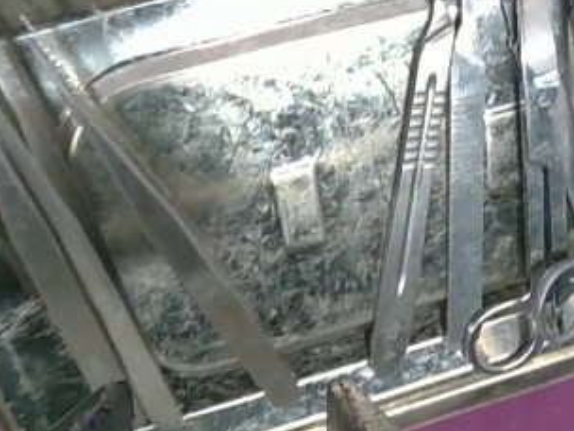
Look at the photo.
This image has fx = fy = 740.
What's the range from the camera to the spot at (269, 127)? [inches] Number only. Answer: 7.4
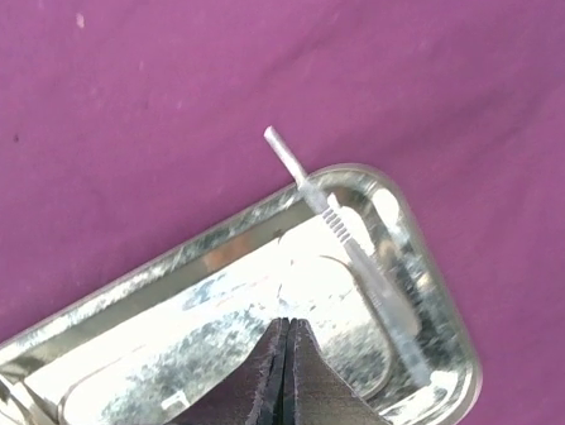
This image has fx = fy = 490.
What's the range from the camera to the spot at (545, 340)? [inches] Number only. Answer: 10.8
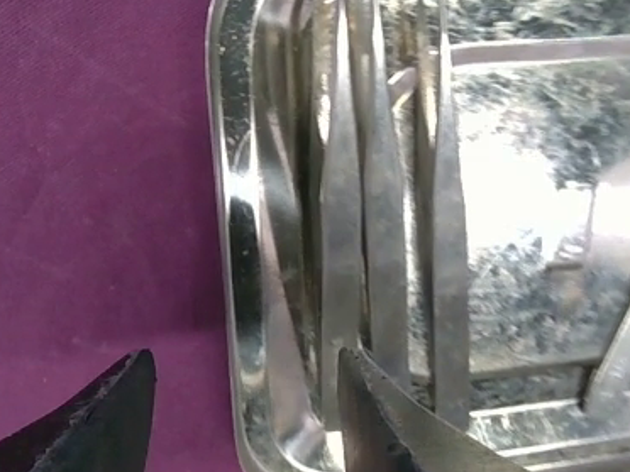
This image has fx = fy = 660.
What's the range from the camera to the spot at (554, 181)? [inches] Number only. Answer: 6.8
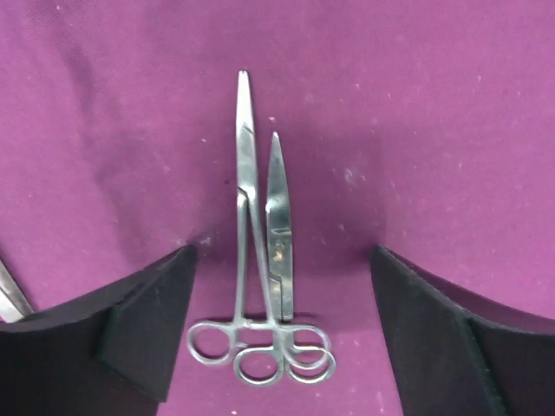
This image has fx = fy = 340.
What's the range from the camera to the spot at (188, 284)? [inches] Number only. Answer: 5.6
